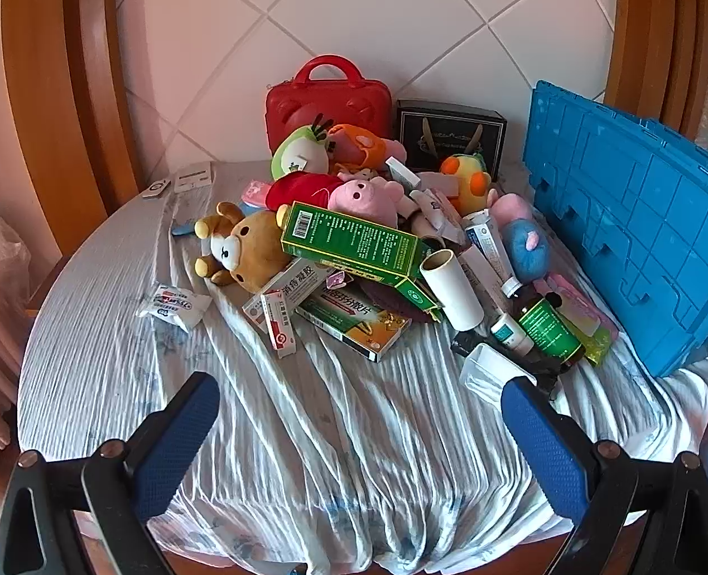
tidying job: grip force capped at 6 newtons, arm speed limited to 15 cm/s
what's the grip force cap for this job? 6 newtons
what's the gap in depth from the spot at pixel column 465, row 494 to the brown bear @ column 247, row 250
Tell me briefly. Looks like 14.7 cm.
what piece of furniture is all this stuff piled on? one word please table
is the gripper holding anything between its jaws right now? no, it's empty
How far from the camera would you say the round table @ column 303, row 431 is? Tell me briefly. Close to 34.4 cm.
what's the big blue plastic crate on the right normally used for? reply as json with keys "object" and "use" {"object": "blue plastic crate", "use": "storing and carrying things"}
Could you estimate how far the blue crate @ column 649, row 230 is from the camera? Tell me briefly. The camera is 32.7 cm from the blue crate @ column 649, row 230.
